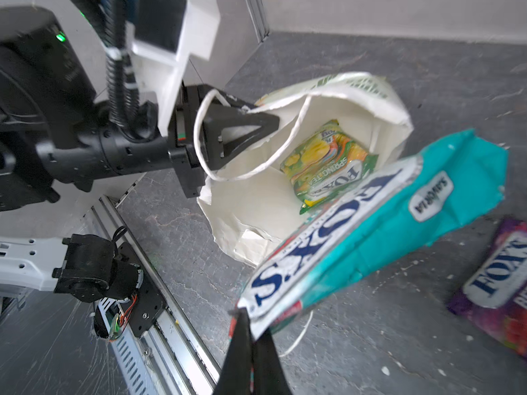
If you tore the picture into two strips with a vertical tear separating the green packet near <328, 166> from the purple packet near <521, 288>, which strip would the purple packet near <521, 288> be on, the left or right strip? right
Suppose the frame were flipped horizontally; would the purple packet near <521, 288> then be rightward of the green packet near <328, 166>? no
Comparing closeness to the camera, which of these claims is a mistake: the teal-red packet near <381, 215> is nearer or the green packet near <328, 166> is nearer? the green packet is nearer
